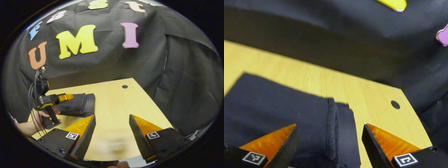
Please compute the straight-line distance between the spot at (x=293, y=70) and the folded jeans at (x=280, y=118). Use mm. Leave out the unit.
206
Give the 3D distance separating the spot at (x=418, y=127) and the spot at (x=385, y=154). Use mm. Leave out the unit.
485
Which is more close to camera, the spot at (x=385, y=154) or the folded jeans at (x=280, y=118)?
spot at (x=385, y=154)
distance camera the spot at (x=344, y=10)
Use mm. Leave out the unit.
318
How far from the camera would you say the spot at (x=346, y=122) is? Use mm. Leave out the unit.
329
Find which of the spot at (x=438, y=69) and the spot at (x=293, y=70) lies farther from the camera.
spot at (x=438, y=69)
